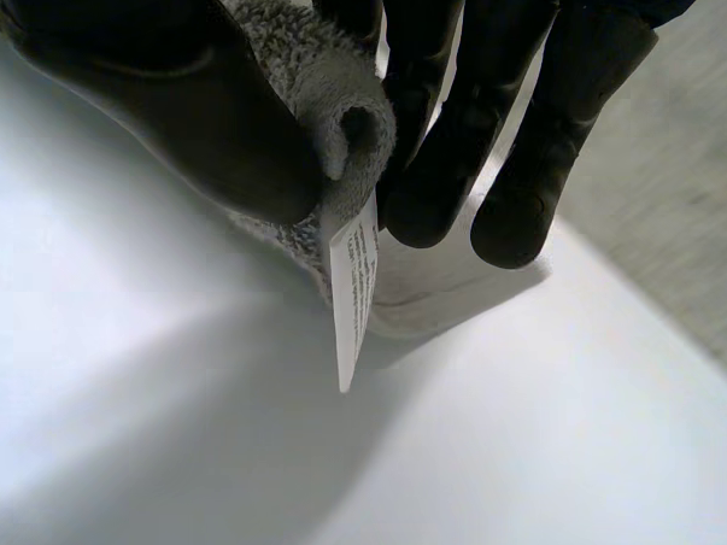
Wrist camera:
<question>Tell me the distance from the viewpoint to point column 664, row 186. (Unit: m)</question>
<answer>0.488 m</answer>
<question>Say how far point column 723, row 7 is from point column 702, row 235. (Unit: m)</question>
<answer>0.209 m</answer>
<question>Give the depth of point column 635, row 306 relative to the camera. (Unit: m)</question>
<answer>0.483 m</answer>
